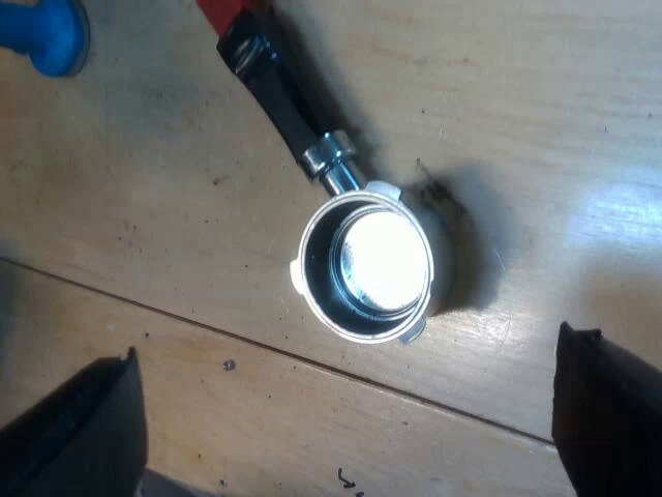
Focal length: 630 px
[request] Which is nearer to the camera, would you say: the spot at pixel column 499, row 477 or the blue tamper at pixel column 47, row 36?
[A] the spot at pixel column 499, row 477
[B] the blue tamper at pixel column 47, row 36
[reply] A
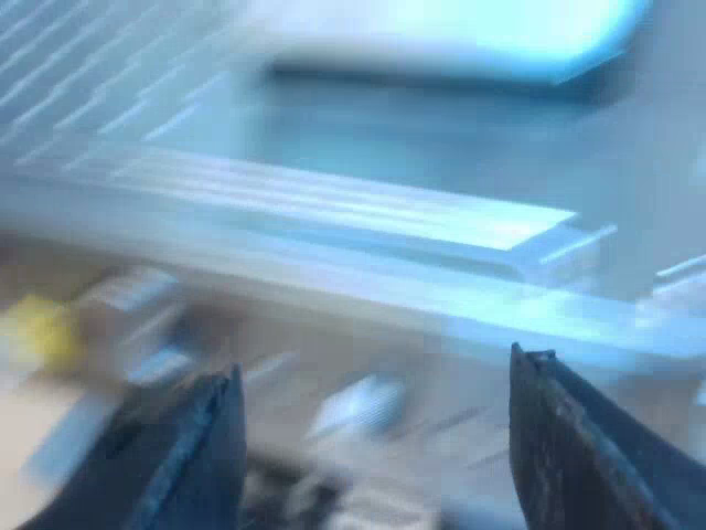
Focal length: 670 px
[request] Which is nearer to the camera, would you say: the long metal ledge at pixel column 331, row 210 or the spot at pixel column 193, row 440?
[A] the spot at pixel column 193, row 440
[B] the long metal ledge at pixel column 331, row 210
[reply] A
